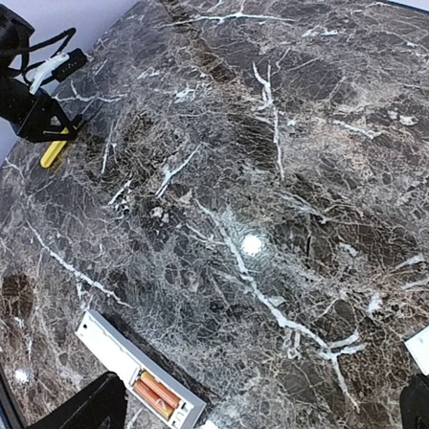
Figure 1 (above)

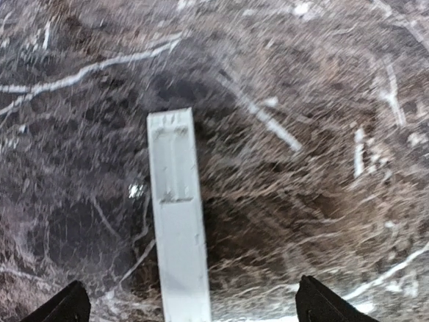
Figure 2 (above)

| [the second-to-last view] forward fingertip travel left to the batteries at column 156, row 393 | 9.1 cm |
